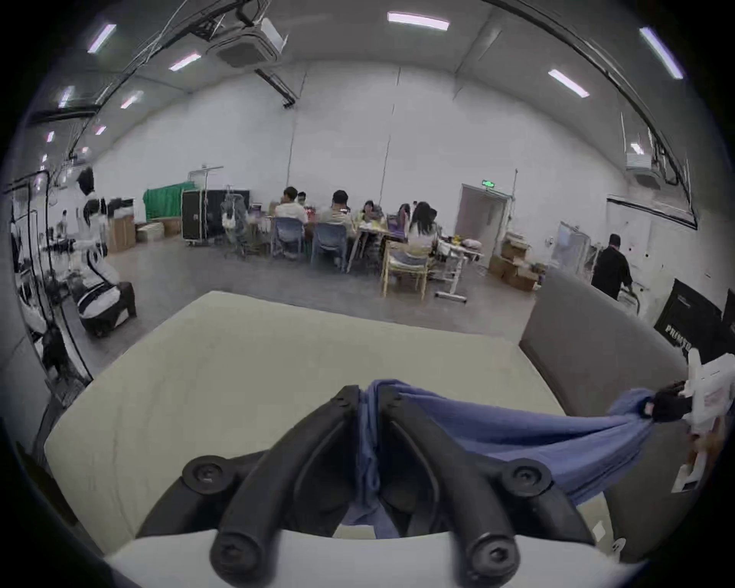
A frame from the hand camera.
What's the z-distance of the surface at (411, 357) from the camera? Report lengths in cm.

91.7cm

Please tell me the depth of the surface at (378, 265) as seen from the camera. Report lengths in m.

4.137m

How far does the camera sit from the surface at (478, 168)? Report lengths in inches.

183.4in

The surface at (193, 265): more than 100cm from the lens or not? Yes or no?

Yes

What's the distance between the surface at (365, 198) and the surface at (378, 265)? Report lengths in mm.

2234mm

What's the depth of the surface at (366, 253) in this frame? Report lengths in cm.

437.3cm

